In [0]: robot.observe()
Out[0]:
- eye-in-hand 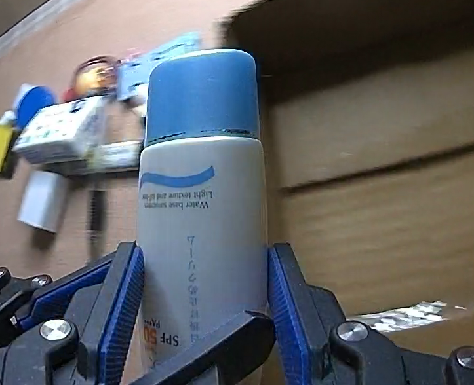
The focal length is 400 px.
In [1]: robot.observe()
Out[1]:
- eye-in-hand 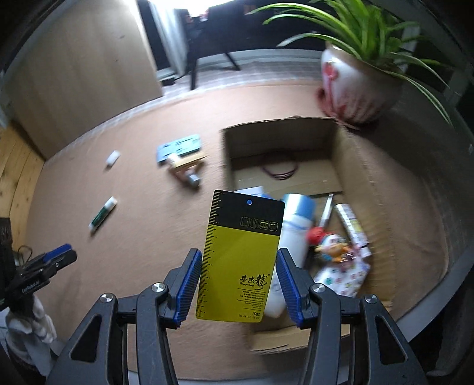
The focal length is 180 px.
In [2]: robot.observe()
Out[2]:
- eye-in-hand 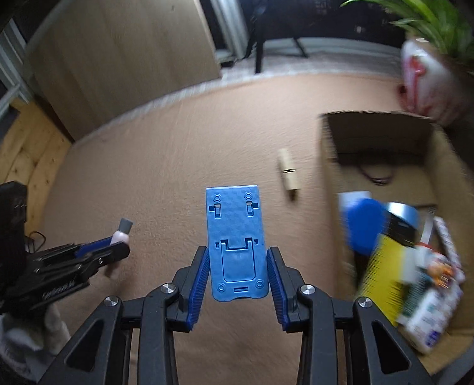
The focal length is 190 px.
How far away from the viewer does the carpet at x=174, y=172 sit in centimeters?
27.9

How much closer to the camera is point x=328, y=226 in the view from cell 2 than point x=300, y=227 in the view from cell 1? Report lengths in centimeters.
6.8

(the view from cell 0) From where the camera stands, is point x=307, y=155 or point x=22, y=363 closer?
point x=22, y=363

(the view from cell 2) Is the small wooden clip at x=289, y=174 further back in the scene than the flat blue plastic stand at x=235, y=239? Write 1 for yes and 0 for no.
1

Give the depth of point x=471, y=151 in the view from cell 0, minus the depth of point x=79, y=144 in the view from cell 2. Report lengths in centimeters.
-28.5

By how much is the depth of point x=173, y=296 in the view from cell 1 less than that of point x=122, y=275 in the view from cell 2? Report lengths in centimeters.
14.5

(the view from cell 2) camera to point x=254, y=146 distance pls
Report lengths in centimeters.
26.4

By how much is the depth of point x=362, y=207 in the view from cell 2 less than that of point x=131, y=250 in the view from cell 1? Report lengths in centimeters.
17.5

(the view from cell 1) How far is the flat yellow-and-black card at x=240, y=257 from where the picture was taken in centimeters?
11.3

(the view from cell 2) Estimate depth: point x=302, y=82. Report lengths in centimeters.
32.1

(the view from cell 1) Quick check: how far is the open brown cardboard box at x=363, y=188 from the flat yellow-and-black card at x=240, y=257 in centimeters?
27.0

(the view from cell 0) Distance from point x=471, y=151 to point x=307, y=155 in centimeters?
9.8

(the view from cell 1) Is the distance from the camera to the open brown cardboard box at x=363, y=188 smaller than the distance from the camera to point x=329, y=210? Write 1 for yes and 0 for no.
1

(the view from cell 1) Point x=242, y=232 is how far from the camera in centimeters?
11.4

